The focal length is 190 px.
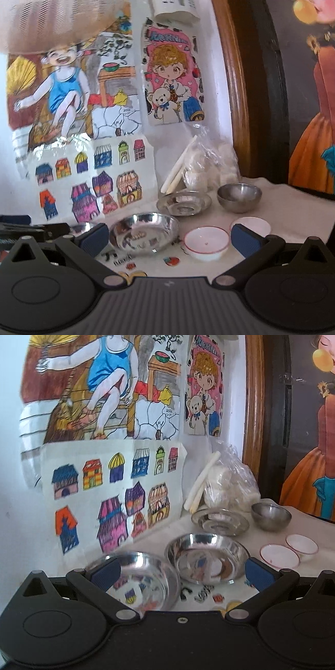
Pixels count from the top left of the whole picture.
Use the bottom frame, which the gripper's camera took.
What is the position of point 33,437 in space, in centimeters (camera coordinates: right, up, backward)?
(-19.1, 9.4, -21.3)

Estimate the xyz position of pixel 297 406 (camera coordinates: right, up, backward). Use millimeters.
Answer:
(617, 481, -689)

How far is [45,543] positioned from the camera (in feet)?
0.869

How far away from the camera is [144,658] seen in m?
0.039

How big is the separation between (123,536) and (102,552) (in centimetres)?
6.2

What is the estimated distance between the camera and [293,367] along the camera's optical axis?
0.621m

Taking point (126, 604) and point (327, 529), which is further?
point (327, 529)

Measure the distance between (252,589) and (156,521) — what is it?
28.2 centimetres

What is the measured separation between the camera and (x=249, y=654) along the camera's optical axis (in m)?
0.037

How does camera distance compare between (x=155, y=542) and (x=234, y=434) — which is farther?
(x=234, y=434)

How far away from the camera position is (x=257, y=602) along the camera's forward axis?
0.193 feet

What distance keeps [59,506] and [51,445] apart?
0.097 m

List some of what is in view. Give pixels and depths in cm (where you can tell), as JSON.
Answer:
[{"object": "smaller steel plate", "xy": [220, 521], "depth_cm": 53.9}, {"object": "steel bowl", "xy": [271, 517]}, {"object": "table", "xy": [317, 531], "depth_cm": 47.6}]

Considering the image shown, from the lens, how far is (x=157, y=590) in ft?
0.928

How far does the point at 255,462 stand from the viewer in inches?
27.93

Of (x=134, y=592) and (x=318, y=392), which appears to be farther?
(x=318, y=392)

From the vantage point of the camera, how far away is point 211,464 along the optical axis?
60.7cm

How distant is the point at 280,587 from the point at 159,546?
1.208ft
